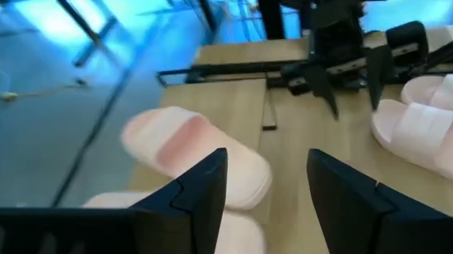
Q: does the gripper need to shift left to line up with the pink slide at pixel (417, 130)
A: no
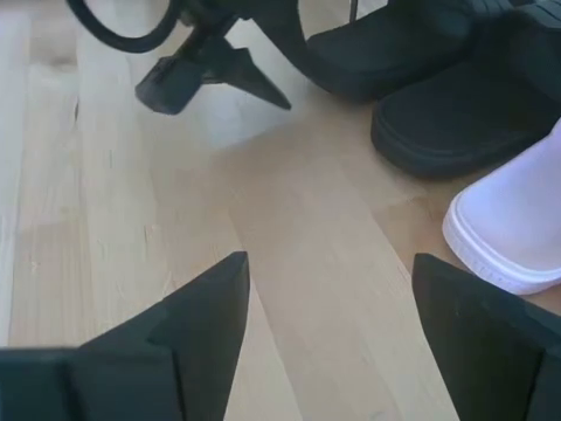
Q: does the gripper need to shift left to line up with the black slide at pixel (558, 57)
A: no
